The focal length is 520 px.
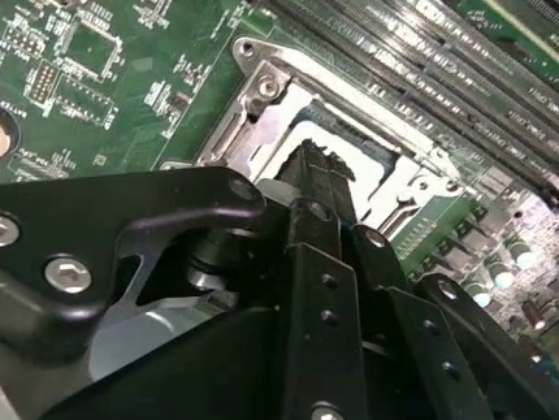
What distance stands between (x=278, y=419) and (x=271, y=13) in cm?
13.9

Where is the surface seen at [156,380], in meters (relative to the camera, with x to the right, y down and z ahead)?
(-0.016, 0.022, 0.066)

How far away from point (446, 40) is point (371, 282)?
10.2 cm

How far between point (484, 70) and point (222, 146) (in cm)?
9.4

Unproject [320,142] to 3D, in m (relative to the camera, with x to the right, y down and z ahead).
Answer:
(0.015, -0.024, 0.184)

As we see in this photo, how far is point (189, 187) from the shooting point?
0.334 feet

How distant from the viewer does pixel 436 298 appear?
113 mm

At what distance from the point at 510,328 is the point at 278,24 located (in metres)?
0.17

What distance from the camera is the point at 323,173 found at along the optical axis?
0.14m

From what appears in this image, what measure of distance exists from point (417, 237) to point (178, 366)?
0.526ft

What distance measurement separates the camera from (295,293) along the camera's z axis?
0.09 metres

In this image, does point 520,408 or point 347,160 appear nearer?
point 520,408

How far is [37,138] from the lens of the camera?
195 millimetres

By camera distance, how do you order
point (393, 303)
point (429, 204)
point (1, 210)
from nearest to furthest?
point (1, 210), point (393, 303), point (429, 204)

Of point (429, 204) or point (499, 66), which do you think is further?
point (429, 204)

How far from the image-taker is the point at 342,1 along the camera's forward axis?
164 millimetres

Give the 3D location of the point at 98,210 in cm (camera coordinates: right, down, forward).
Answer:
(-3.0, 0.0, 8.4)

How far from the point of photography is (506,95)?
0.18m

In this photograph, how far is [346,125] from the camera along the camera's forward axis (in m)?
0.18

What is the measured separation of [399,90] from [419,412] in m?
0.13

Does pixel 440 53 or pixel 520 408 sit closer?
pixel 520 408

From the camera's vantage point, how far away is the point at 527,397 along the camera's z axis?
93mm

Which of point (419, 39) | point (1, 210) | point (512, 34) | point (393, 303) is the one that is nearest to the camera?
point (1, 210)
